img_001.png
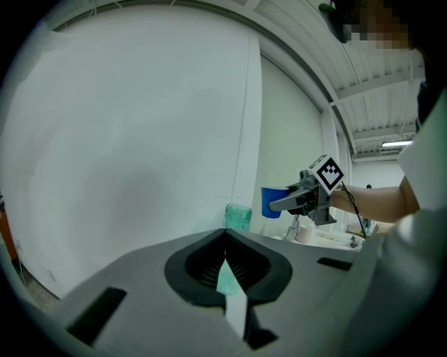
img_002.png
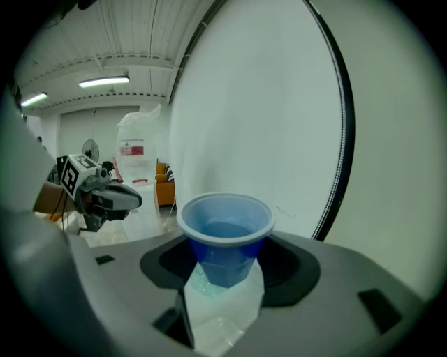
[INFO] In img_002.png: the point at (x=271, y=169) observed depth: 20 cm
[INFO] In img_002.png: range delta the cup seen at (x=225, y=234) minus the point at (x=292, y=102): -3 cm
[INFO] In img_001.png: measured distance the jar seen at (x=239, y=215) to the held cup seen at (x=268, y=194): 8 cm
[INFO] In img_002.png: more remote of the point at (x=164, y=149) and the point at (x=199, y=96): the point at (x=164, y=149)
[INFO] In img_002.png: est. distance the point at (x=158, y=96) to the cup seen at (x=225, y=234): 451 cm
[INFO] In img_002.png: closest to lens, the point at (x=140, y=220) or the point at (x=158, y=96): the point at (x=140, y=220)
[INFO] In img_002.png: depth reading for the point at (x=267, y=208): 9 cm
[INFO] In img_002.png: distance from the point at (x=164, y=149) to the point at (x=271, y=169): 384 cm
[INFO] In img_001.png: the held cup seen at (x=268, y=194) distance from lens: 24 cm
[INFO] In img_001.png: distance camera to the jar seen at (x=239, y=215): 23 cm
